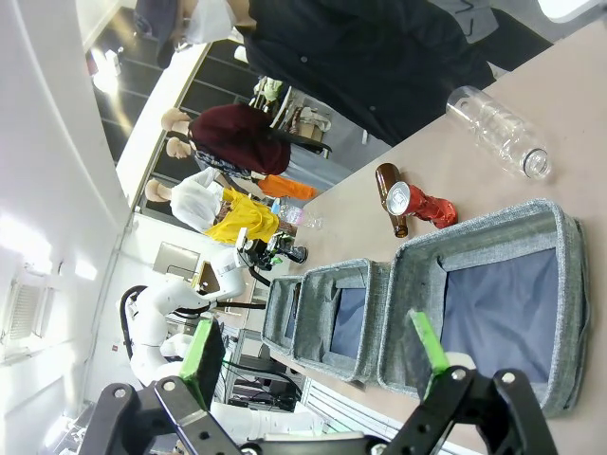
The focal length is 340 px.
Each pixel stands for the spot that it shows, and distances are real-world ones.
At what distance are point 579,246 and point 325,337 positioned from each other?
627mm

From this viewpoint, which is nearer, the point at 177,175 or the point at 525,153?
the point at 525,153

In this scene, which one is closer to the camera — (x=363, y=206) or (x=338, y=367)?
(x=338, y=367)

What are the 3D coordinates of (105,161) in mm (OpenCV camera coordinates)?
(-2311, -850, 3481)

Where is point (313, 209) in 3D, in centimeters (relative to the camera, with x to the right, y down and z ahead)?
(3.3, -9.3, 124.3)

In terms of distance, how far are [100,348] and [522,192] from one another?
5.928 metres

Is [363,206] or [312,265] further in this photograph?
[312,265]

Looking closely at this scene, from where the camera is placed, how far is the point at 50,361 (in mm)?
3026

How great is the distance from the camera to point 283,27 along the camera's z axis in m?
0.661

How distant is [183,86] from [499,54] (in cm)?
494.5

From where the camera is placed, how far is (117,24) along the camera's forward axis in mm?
3090

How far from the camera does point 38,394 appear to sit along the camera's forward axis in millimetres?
2680

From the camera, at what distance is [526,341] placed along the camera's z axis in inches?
13.35

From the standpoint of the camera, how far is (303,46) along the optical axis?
692 mm

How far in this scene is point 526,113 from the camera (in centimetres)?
42.6

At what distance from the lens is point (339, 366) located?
69.9 centimetres

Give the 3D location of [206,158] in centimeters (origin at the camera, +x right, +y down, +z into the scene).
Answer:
(-65.0, -50.3, 218.1)

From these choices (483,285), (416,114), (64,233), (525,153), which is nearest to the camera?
(525,153)

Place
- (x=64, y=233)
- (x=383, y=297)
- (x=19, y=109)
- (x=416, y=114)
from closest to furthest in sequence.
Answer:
(x=383, y=297)
(x=416, y=114)
(x=19, y=109)
(x=64, y=233)

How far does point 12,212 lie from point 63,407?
3259mm

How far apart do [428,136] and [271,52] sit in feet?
1.344

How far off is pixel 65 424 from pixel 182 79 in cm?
549.1

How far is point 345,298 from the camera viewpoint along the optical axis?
796mm
